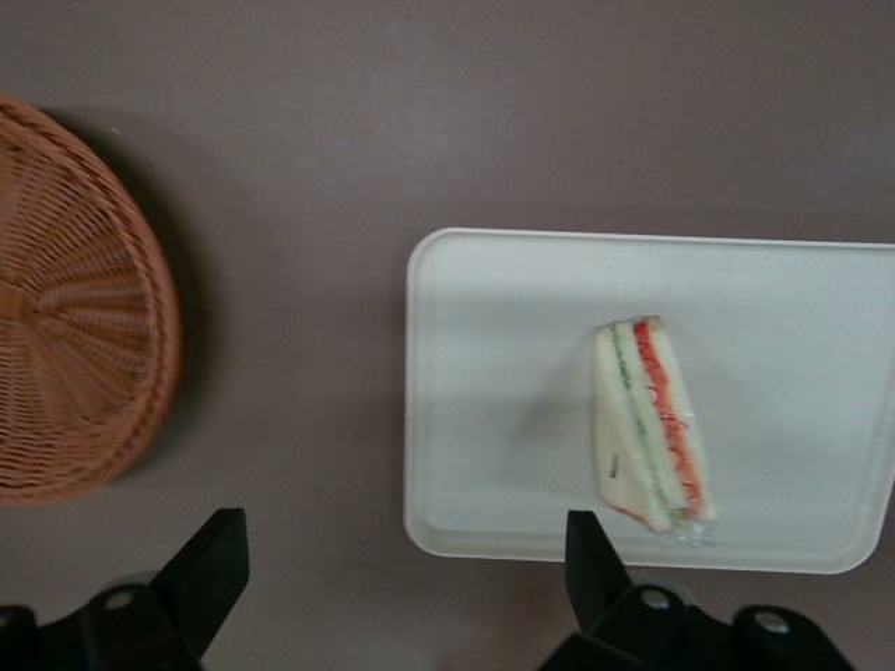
x, y, z in centimetres of the sandwich relative to the camera (x right, y down, z forward)?
[12.7, 5.3, 34.3]
